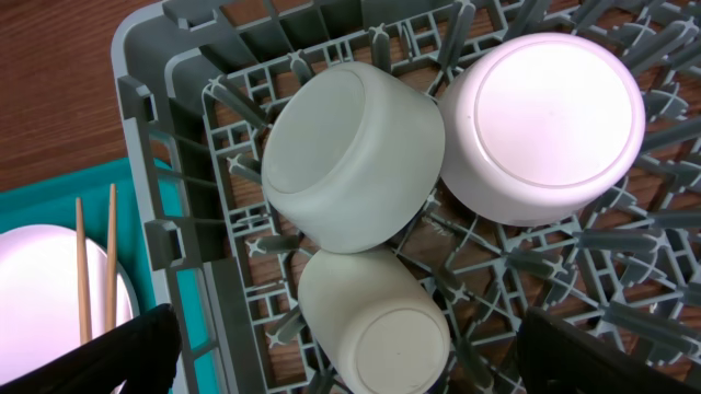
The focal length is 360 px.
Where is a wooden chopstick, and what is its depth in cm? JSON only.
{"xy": [83, 280], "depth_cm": 28.6}
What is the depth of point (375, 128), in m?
0.171
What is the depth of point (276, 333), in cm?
19.9
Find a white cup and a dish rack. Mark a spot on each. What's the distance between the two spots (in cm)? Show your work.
White cup: pixel (541, 107), depth ≈ 18.8 cm
Dish rack: pixel (215, 58), depth ≈ 27.9 cm
Difference in the image plane ≈ 21.6 cm
Depth difference = 27.9 - 18.8 = 9.1 cm
Total distance = √(difference in the image plane² + depth difference²) = √(21.6² + 9.1²) = 23.4 cm
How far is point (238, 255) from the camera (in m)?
0.284
